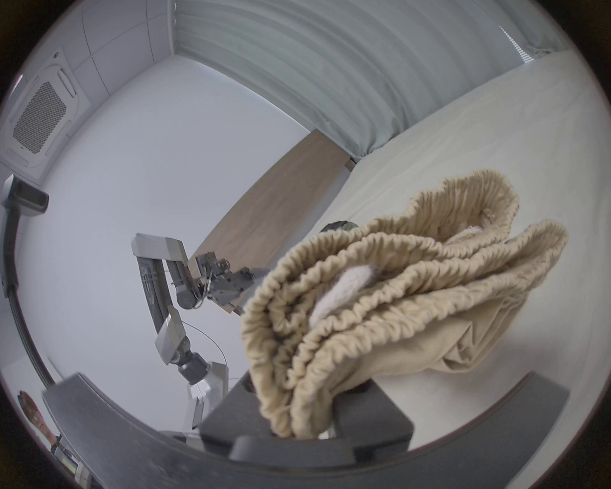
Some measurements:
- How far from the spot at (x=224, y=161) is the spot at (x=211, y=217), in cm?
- 41.5 cm
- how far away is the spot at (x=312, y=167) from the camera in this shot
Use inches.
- 46.4 in
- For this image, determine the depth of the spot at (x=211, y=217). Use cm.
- 95.3 cm
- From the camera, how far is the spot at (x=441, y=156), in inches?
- 14.7 in
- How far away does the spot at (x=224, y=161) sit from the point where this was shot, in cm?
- 101.4 cm
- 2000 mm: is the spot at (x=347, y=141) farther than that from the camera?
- no
